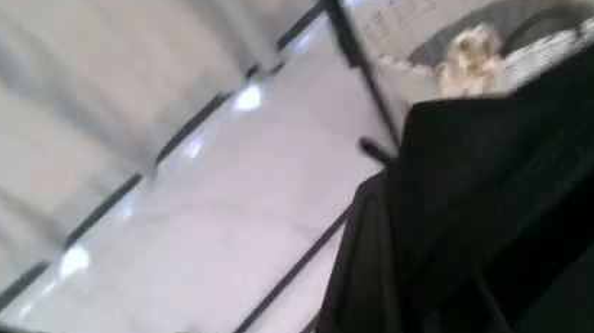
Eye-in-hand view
Roughly how much farther back than the point at [303, 329] is the point at [97, 97]? Use a full sentence.
The additional distance from the camera to the point at [97, 97], beyond the point at [303, 329], is 0.37 metres.
Say the depth of the point at [25, 28]. Use a full sentence.
In this image, the depth of the point at [25, 28] is roughly 1.29 metres.
From the viewpoint of this shot, is the point at [248, 132] under 3.6 metres away?
Yes.
For this image, is the point at [358, 83] less than 0.9 metres away from the camera?
No.
Which object has the greater depth, the point at [262, 332] or the point at [291, 125]? Use a full sentence.
In this photo, of the point at [262, 332] and the point at [291, 125], the more distant one is the point at [291, 125].
If you measured straight from the point at [291, 125] to the point at [25, 28] with a ruler, what would you get? Use a full sentence.
The 3D distance between the point at [291, 125] and the point at [25, 28] comes to 0.74 metres.
how far between the point at [248, 132] and the point at [97, 97]
Use a full sentence.
The Euclidean distance from the point at [248, 132] to the point at [97, 97] measures 0.45 metres.
